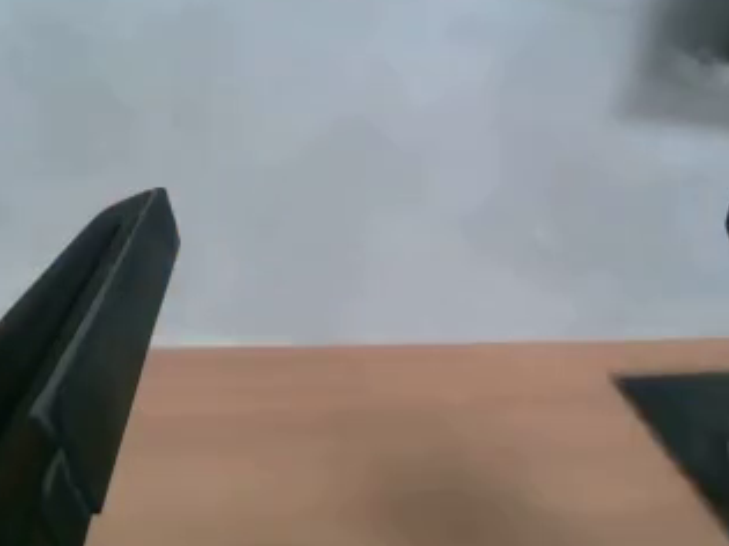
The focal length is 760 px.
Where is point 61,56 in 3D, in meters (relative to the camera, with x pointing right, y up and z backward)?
(-0.247, 0.178, -0.619)

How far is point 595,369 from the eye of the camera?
94.0 cm

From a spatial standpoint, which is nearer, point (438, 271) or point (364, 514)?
point (364, 514)

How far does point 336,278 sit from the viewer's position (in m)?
0.848

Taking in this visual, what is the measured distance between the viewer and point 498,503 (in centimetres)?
72.8

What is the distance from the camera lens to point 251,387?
77.6 cm

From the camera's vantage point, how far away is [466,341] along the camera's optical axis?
0.947 meters

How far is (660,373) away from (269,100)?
576 mm

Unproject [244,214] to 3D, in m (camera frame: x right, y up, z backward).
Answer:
(-0.119, 0.061, -0.763)

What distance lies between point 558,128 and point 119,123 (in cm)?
45.1

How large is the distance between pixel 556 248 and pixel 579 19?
0.917ft

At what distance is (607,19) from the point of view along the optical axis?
29.04 inches

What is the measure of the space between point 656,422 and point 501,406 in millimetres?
171

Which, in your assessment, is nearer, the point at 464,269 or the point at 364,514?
the point at 364,514

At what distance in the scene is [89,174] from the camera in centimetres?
69.1

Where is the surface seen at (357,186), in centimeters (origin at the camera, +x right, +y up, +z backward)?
(-0.5, 9.1, -77.9)

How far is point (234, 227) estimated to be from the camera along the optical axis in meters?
0.770

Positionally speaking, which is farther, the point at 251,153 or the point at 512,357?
the point at 512,357

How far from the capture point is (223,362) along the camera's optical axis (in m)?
0.796

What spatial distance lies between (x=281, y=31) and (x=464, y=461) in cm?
45.7

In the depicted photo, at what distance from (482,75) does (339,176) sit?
17.7 cm
